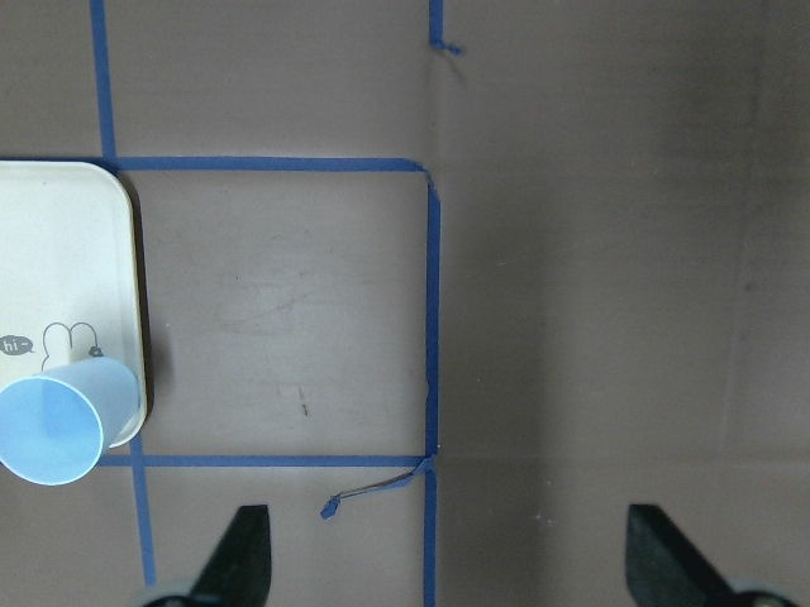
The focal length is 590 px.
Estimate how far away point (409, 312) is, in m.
0.459
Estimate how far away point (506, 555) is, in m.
0.501
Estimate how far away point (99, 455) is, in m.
0.390
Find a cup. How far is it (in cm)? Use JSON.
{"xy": [63, 416], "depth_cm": 44.7}
